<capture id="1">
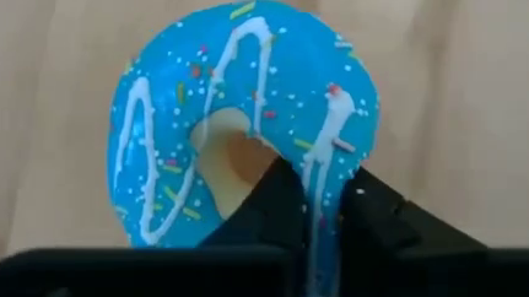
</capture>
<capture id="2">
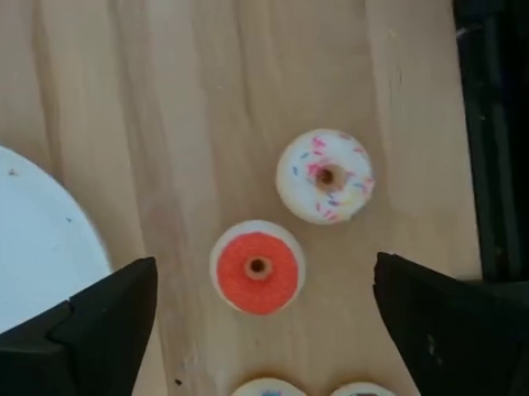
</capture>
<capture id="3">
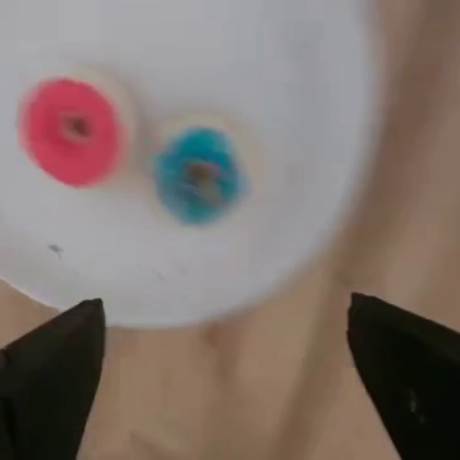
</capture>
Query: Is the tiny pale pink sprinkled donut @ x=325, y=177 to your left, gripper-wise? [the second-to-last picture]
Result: Nope.
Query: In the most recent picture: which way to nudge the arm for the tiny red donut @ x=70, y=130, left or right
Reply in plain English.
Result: The answer is left.
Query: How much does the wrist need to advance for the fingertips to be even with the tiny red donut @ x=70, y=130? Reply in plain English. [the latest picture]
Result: About 0.109 meters.
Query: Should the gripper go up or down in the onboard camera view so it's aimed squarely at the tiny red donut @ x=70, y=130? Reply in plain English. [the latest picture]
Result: Shift up, then it points at the tiny red donut @ x=70, y=130.
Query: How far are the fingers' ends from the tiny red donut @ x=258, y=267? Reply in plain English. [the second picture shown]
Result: About 0.073 meters straight-line.
